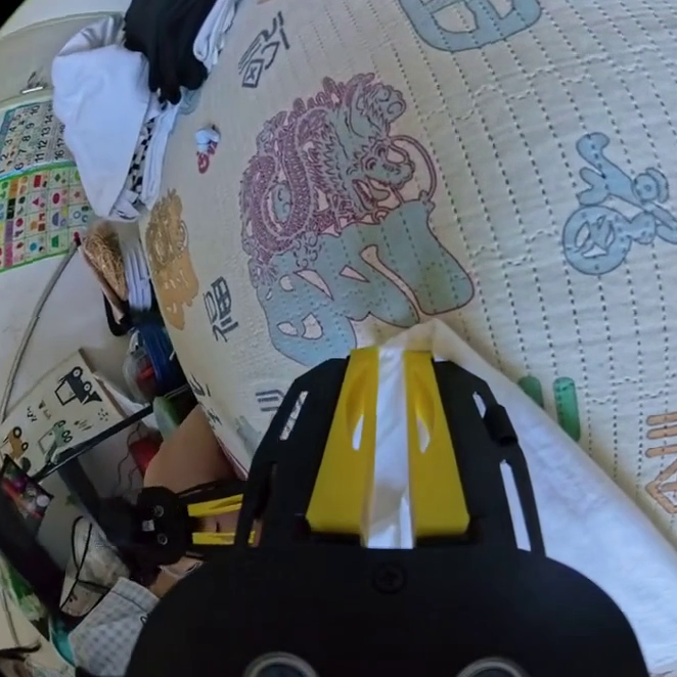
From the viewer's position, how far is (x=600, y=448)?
93 millimetres

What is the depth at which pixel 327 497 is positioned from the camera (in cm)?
6.4

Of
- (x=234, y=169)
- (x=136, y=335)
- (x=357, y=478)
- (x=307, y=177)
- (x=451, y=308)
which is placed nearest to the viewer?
(x=357, y=478)

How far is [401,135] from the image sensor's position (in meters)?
0.124

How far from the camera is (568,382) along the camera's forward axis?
0.100 m

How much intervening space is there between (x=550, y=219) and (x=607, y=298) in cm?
4.1

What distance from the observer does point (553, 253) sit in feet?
0.308

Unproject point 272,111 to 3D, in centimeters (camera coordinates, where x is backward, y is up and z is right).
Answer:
(-17.7, 16.7, -5.6)

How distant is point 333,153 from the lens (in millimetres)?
153

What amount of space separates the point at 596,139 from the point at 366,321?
14.9 centimetres

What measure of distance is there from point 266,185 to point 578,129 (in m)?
0.197

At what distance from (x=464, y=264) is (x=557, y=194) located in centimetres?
5.3

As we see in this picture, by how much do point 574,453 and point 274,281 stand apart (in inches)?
8.84

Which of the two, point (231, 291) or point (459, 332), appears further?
point (231, 291)

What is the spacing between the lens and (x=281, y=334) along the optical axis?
0.228 meters

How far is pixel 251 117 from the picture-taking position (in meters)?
0.193

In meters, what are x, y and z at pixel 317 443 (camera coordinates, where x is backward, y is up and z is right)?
(-0.079, -0.030, -0.007)

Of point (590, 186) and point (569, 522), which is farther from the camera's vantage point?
point (569, 522)

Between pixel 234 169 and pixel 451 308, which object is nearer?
pixel 451 308

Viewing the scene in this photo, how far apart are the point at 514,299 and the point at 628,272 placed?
0.052m

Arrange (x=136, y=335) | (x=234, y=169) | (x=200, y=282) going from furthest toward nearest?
(x=136, y=335) → (x=200, y=282) → (x=234, y=169)

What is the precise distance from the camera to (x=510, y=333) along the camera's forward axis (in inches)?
4.54

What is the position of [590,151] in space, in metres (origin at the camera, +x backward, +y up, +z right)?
(-0.071, 0.079, 0.095)
